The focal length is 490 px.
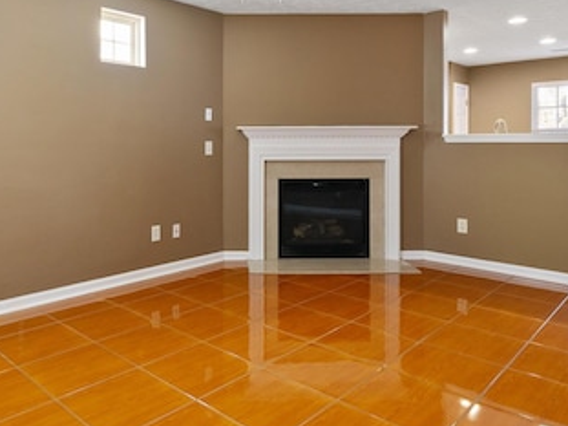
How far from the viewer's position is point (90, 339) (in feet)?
9.60

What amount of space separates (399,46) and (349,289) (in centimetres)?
246

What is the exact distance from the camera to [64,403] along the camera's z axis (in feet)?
7.27

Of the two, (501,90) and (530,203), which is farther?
(501,90)

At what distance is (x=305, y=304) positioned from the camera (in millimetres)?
3704

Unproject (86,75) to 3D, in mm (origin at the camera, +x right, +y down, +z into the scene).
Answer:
(-1536, -1063, 3529)

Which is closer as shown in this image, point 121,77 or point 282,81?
point 121,77

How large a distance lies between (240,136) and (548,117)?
5.20 meters

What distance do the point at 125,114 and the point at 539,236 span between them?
145 inches

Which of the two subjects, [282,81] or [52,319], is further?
[282,81]

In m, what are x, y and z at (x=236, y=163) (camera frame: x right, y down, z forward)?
(-0.50, -0.50, 4.78)

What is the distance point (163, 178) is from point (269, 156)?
1.11 m

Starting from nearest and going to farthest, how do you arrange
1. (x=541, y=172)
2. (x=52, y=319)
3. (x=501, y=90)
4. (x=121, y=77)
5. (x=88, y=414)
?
1. (x=88, y=414)
2. (x=52, y=319)
3. (x=121, y=77)
4. (x=541, y=172)
5. (x=501, y=90)

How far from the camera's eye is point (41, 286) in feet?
11.2

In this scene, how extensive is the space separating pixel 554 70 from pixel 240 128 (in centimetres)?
531

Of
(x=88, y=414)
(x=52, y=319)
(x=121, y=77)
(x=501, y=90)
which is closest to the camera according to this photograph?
(x=88, y=414)

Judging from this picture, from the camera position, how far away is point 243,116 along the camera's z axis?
474cm

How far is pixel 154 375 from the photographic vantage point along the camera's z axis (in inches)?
99.3

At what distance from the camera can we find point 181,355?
2.76 metres

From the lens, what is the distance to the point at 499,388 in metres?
2.57

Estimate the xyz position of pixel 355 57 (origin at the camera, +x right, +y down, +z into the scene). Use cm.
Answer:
(68, -156, 485)

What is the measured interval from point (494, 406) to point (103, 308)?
2457 mm

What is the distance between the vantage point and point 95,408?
2.19 metres
